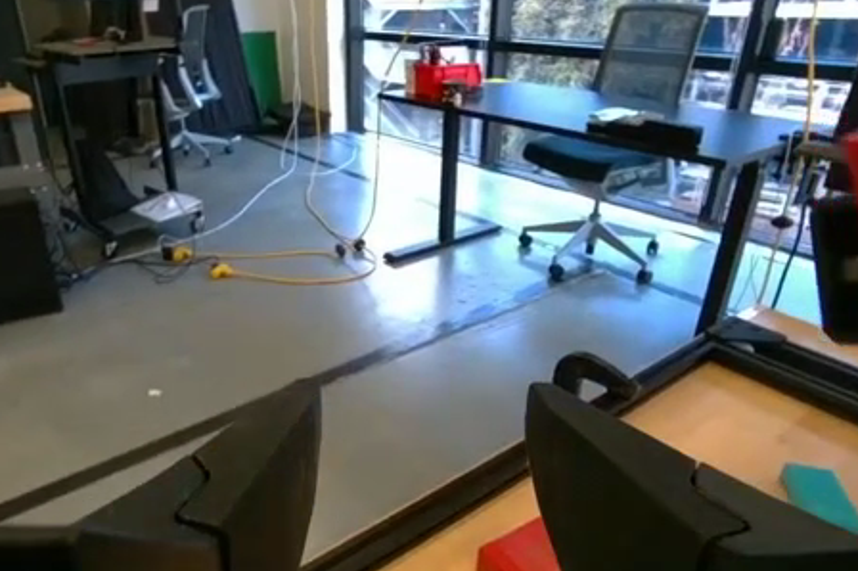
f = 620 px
1. Give the depth of the red block near (518, 562) relative to the camera. In inches, please. Just the number.
15.9
2. the move, not forward, that aims the claw at the red block near (518, 562) in inches?
right by 3.5 / down by 9.6
